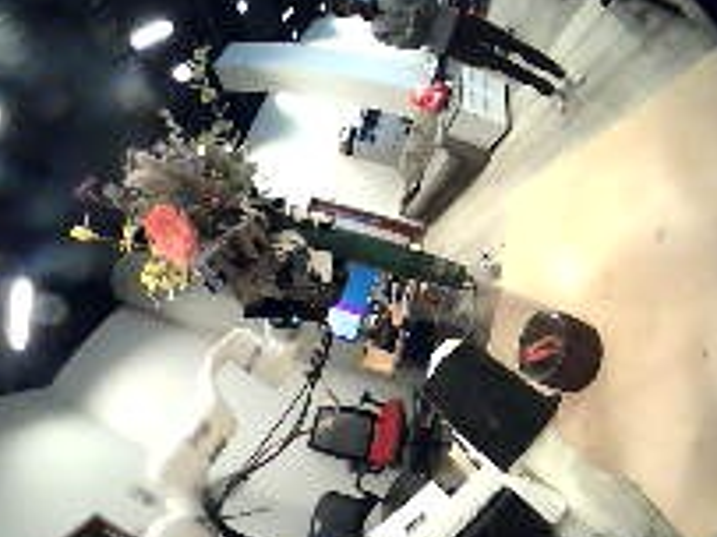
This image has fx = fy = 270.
**Question:** Ranking the spot at (354,393) and the spot at (351,429) by distance from the camera, which comes out farther?
**Answer:** the spot at (354,393)

**Question:** If I drew a straight line from the spot at (351,429) to the spot at (386,178), how long would it be?
**Answer:** 13.5ft

**Question:** Please report the distance between the lens and the spot at (393,93).
**Answer:** 11.1ft

